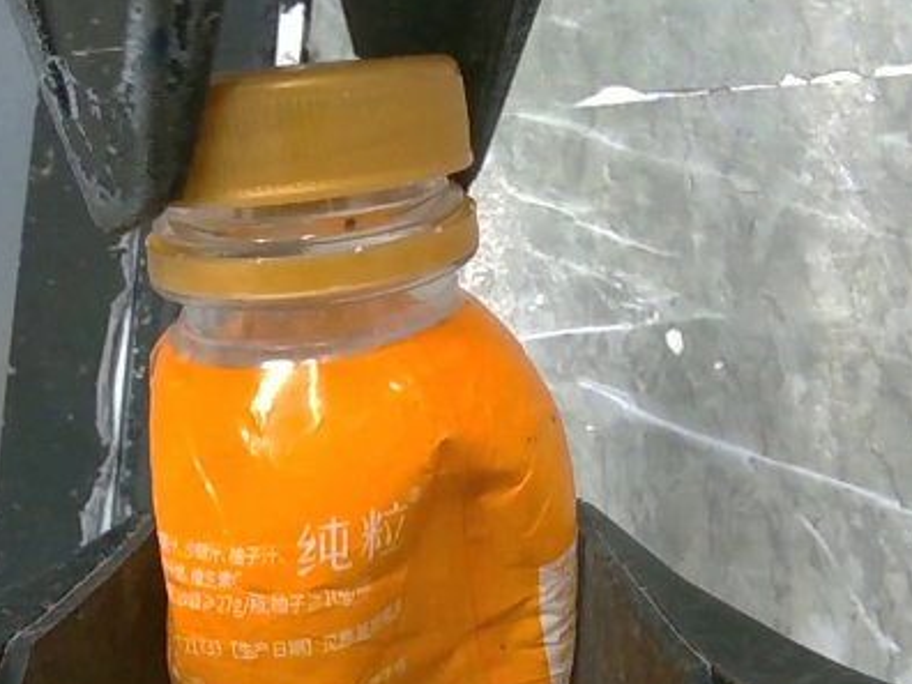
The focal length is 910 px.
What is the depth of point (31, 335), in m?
0.355
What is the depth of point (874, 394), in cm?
26.6
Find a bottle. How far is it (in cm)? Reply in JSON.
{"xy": [367, 475], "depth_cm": 9.7}
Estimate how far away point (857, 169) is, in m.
0.278
